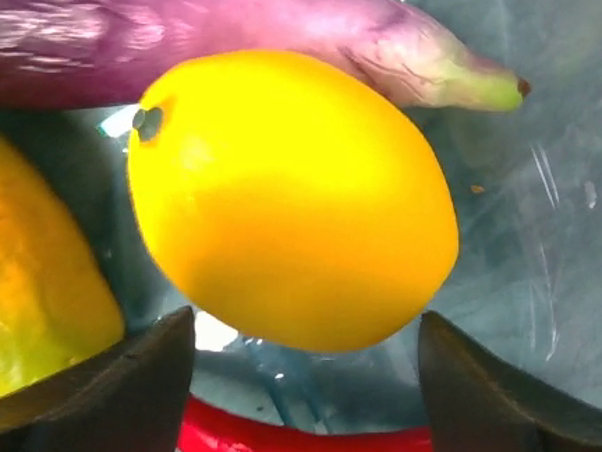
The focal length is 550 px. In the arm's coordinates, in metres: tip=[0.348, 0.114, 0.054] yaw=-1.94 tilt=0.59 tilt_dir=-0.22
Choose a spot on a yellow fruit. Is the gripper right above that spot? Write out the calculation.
Yellow fruit: pixel (291, 201)
Where the gripper would land: (303, 323)
Error right in the image ~ 0.001 m
Error up in the image ~ 0.038 m
Image right, in the arm's axes = (cos(yaw), sin(yaw)) = (cos(-1.94), sin(-1.94)) = (-0.361, -0.933)
Image up, in the arm's axes = (-sin(yaw), cos(yaw)) = (0.933, -0.361)
Move = error right * image right + error up * image up = 0.001 * (-0.361, -0.933) + 0.038 * (0.933, -0.361) = (0.035, -0.015) m
Target = tip + move = (0.348, 0.114) + (0.035, -0.015) = (0.383, 0.099) m
Length of the move = sqrt(0.035**2 + (-0.015)**2) = 0.038 m
Lined up (within 0.02 m)? 0.038 >= 0.02, so no
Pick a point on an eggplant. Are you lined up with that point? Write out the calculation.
Eggplant: pixel (16, 17)
Where the gripper would land: (303, 323)
Error right in the image ~ -0.065 m
Error up in the image ~ 0.078 m
Image right, in the arm's axes = (cos(yaw), sin(yaw)) = (cos(-1.94), sin(-1.94)) = (-0.361, -0.933)
Image up, in the arm's axes = (-sin(yaw), cos(yaw)) = (0.933, -0.361)
Move = error right * image right + error up * image up = -0.065 * (-0.361, -0.933) + 0.078 * (0.933, -0.361) = (0.096, 0.032) m
Target = tip + move = (0.348, 0.114) + (0.096, 0.032) = (0.444, 0.146) m
Length of the move = sqrt(0.096**2 + 0.032**2) = 0.101 m
Lined up (within 0.02 m)? 0.101 >= 0.02, so no
